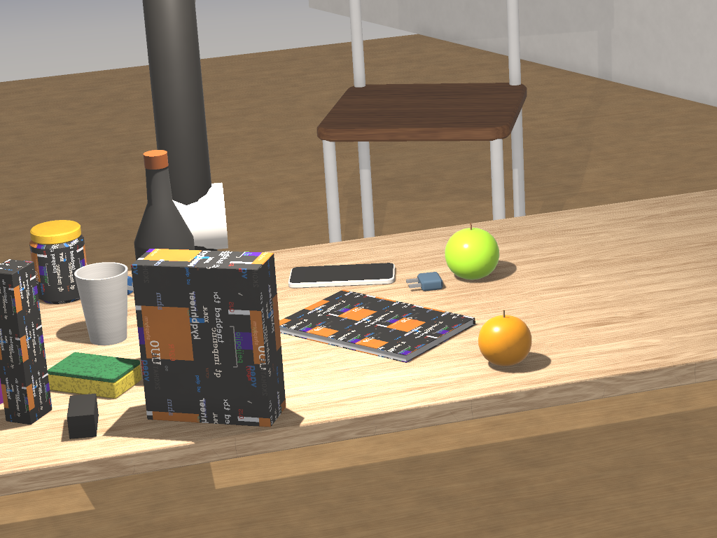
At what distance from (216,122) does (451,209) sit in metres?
1.312

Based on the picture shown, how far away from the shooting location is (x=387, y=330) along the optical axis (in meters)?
2.520

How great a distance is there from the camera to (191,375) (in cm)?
227.3

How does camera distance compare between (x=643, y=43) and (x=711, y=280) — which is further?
(x=643, y=43)

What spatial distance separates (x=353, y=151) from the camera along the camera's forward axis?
5703 millimetres

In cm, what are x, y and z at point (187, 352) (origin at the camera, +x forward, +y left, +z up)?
(226.4, 20.7, -10.1)

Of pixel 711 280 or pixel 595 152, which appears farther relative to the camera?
pixel 595 152

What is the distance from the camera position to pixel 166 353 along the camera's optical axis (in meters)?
2.272

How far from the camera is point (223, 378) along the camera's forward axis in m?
2.262

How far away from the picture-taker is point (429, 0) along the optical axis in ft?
23.352

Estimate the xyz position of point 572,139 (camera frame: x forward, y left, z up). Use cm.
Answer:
(568.7, -65.1, 39.5)

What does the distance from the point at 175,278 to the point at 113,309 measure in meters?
0.331

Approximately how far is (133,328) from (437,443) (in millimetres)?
1182

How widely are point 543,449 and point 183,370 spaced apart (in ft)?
4.834

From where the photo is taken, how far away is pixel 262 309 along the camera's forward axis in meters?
2.223

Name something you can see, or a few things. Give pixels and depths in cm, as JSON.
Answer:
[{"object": "phone", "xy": [342, 275], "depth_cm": 274.9}, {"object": "box", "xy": [22, 345], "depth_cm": 228.5}]

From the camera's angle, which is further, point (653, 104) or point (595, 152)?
point (653, 104)

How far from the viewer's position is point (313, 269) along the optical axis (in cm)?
278.3
